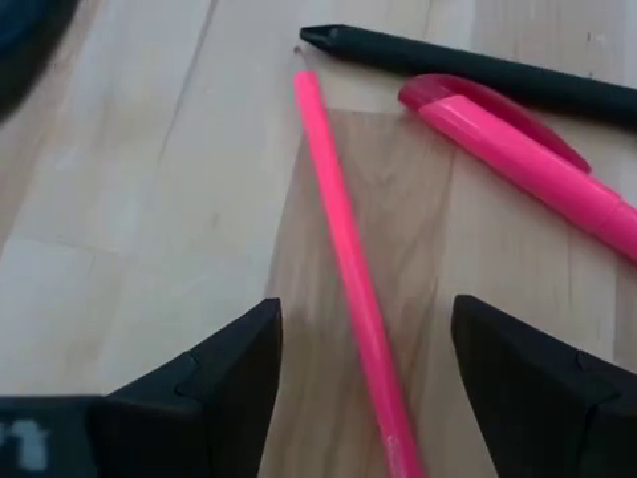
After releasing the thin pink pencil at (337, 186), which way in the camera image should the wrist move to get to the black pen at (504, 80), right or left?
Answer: Right.
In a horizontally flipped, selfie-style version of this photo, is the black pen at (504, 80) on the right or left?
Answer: Left.
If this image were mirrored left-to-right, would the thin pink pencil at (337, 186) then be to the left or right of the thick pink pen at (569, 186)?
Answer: Right.
